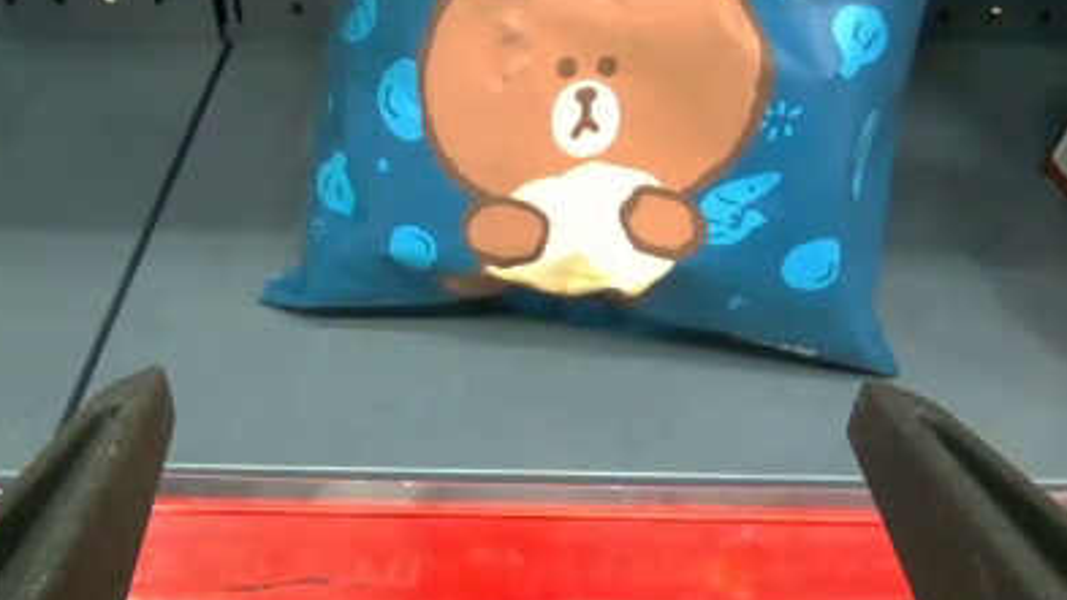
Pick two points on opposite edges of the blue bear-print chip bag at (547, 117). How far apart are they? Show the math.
True size ≈ 16.3 cm
Edges: (327, 93), (891, 155)
Apparent size = sqrt((891 - 327)^2 + (155 - 93)^2) = 567 px
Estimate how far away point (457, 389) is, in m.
0.296
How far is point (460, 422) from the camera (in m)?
0.287
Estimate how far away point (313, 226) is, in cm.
28.2
